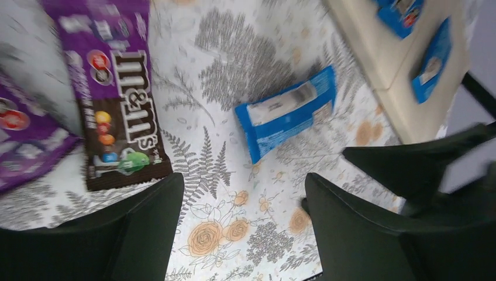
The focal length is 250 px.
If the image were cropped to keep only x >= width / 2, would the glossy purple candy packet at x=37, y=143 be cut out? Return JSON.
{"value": "yes"}

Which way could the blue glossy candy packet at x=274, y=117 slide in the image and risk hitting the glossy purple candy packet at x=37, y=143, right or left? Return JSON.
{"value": "left"}

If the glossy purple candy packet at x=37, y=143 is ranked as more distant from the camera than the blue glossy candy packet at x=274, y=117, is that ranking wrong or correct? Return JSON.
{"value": "wrong"}

